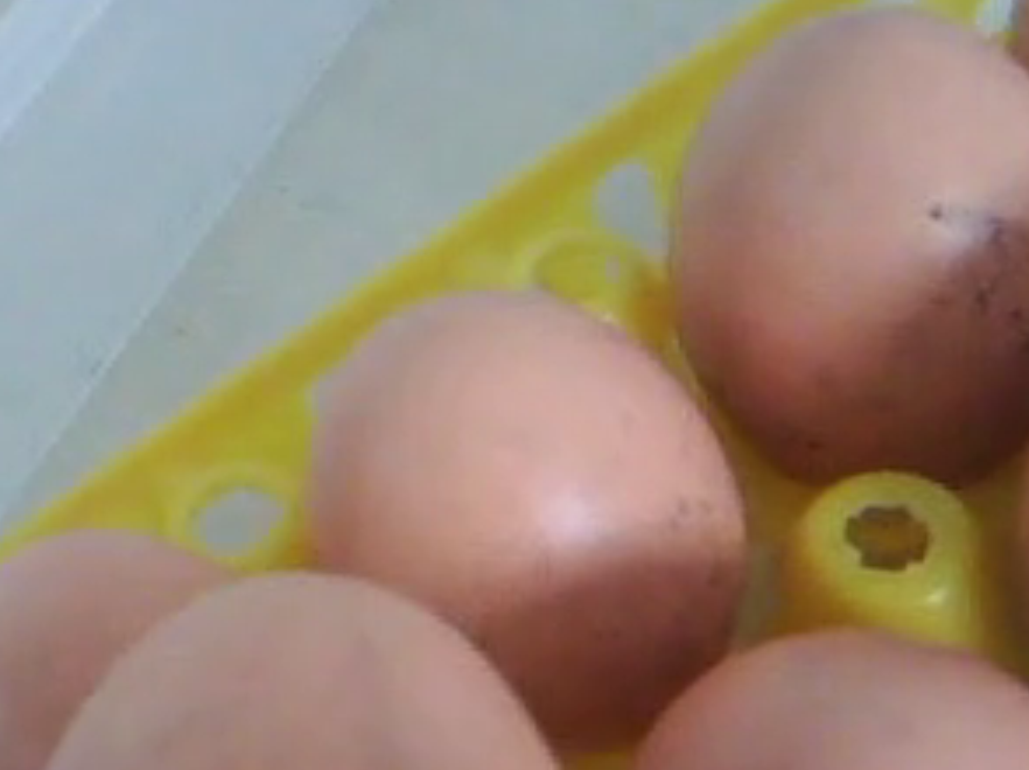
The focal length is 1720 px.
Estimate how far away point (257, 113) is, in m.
0.27
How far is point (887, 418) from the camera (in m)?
0.17
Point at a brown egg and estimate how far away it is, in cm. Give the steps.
Position in the image: (883, 250)
Edge pixels: (885, 8), (885, 467)
Apparent span = 467 - 8 = 459 px
True span ≈ 4.5 cm
Distance from the camera = focal length * true span / apparent span = 1720 * 4.5 / 459 = 16.9 cm
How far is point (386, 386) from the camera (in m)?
0.16
